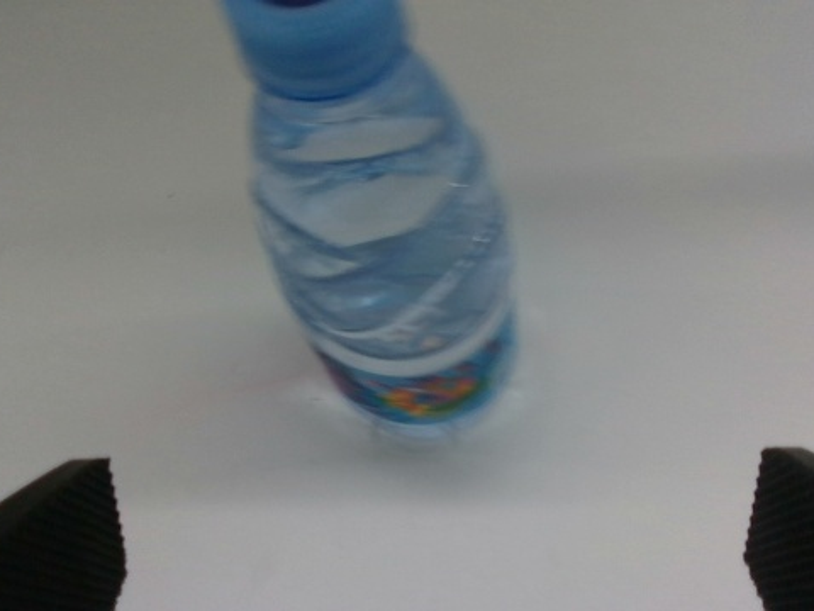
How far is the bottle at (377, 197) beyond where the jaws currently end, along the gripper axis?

roughly 5.2 centimetres

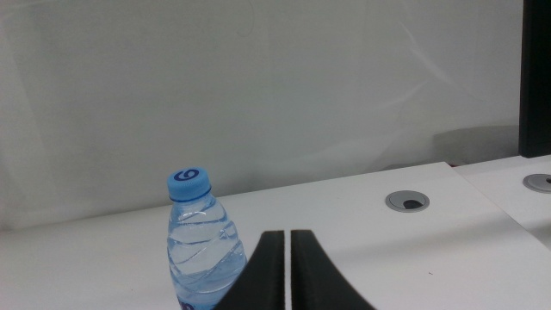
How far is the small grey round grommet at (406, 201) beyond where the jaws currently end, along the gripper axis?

roughly 37.8 centimetres

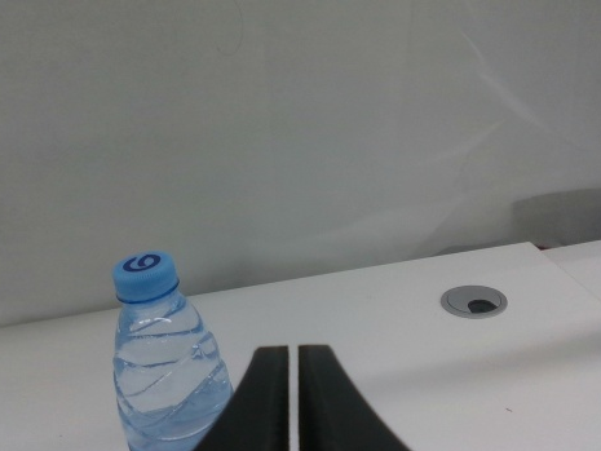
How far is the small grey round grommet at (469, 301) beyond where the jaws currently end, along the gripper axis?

roughly 38.1 centimetres

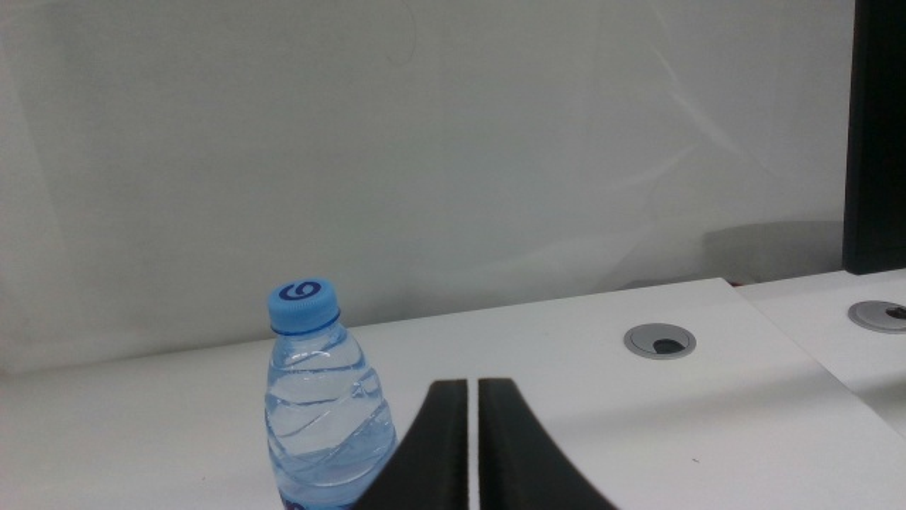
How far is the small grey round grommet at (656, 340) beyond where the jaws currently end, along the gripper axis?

roughly 38.0 centimetres

